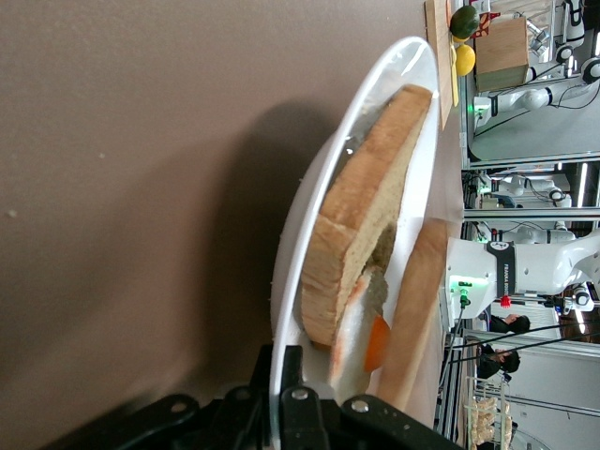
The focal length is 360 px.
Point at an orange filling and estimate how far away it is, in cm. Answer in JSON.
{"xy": [375, 342], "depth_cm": 19.1}
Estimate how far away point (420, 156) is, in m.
0.25
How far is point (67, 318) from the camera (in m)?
0.10
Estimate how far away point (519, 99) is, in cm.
225.5
